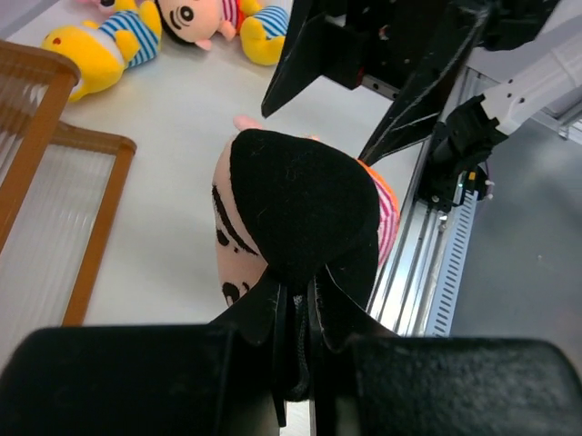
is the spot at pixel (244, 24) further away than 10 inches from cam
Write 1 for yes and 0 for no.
1
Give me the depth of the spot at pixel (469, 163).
Approximately 23.8 inches
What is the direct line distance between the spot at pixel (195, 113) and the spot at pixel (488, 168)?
Approximately 22.3 inches
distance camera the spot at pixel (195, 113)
Approximately 23.1 inches
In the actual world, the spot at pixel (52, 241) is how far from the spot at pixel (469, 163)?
Approximately 25.3 inches
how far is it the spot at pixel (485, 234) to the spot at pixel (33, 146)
Approximately 26.5 inches
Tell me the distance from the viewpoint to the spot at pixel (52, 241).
Approximately 17.9 inches
